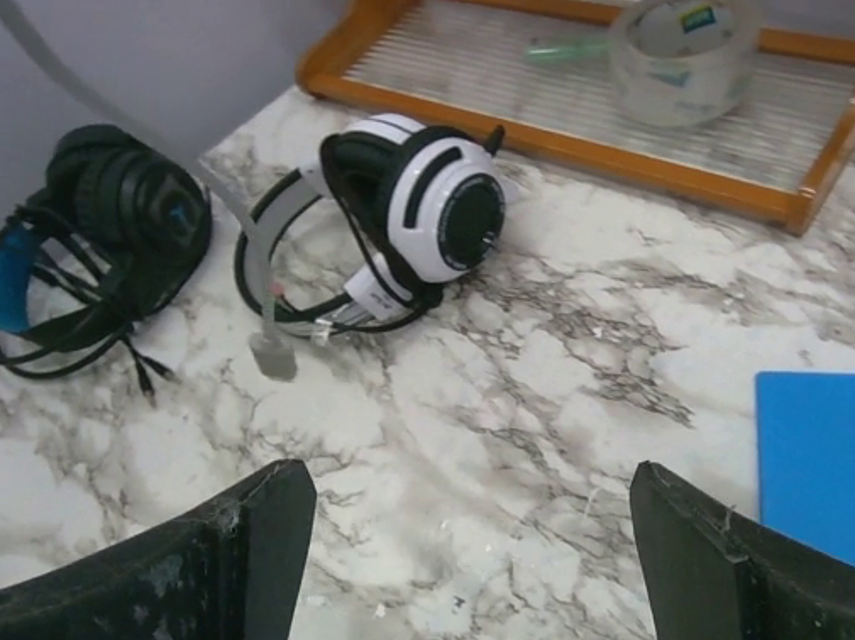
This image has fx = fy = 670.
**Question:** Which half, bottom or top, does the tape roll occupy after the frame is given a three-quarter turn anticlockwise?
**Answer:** bottom

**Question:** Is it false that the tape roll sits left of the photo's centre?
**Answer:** yes

